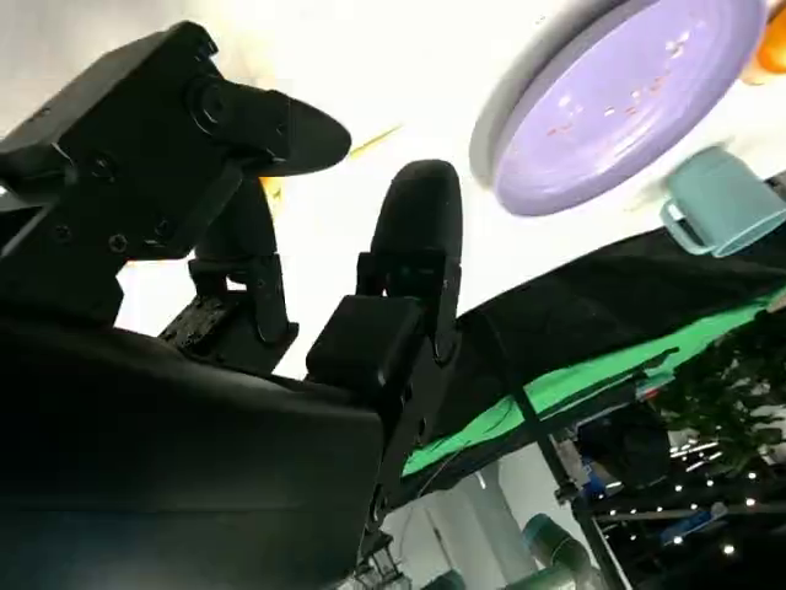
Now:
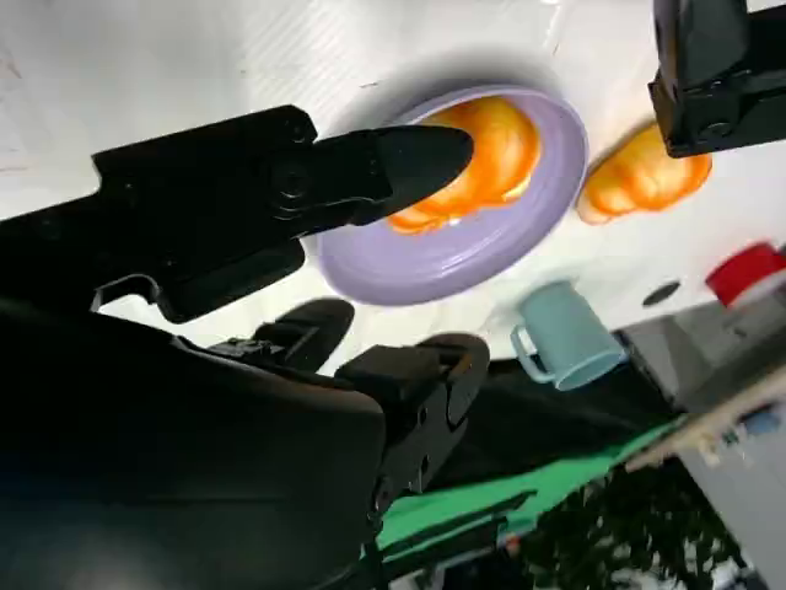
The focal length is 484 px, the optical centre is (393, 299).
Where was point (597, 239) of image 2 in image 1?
[759, 94]
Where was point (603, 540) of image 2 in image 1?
[740, 381]
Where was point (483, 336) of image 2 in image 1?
[628, 216]
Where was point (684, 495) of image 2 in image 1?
out of view
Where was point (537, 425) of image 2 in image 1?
[677, 287]
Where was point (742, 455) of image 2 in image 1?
out of view
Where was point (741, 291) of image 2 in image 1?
out of view
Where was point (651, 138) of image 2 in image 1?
out of view
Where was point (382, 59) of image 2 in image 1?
out of view
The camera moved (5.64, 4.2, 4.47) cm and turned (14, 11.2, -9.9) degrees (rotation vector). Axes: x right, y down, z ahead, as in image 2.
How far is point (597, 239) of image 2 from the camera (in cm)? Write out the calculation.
Same point in image 1: (759, 94)
Lens distortion: small
Without the rotation = (759, 94) rotated by (-14, -11.2, 9.9) degrees = (629, 284)
Parallax in y = 284 - 239 = 45 px
Pixels from centre = 284 - 299 = -15 px
Depth = (focal length * move down - pixels from centre * move ahead) / parallax = (484 * 4.2 - (-15) * 4.47) / 45 = (2032.8 - (-67.05)) / 45 = 2099.85 / 45 = 46.7 cm
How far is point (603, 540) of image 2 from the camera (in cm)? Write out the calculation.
Same point in image 1: (740, 381)
Lens distortion: small
Without the rotation = (740, 381) rotated by (-14, -11.2, 9.9) degrees = (607, 544)
Parallax in x = 607 - 603 = 4 px, too small to triangulate
Estimated depth ~ 335.2 cm
